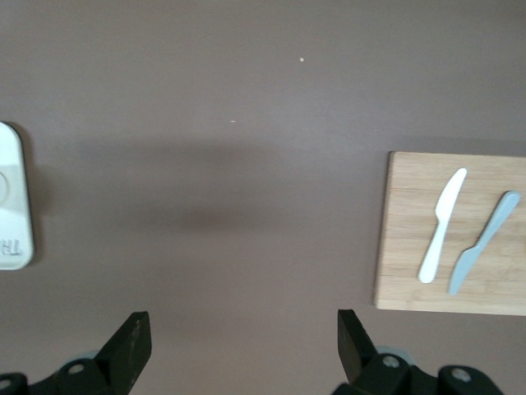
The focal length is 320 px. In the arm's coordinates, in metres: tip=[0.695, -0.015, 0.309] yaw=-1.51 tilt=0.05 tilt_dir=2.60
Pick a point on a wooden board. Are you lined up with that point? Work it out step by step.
Wooden board: pixel (447, 232)
Where the gripper would land: (261, 206)
Error right in the image ≈ 0.270 m
Error up in the image ≈ -0.038 m
Image right, in the arm's axes = (cos(yaw), sin(yaw)) = (cos(-1.51), sin(-1.51)) = (0.061, -0.998)
Image up, in the arm's axes = (-sin(yaw), cos(yaw)) = (0.998, 0.061)
Move = error right * image right + error up * image up = 0.270 * (0.061, -0.998) + (-0.038) * (0.998, 0.061) = (-0.021, -0.272) m
New position = tip + move = (0.695, -0.015) + (-0.021, -0.272) = (0.674, -0.287) m
Length of the move = sqrt((-0.021)^2 + (-0.272)^2) = 0.273 m
Lined up (within 0.02 m)? 0.273 >= 0.02, so no
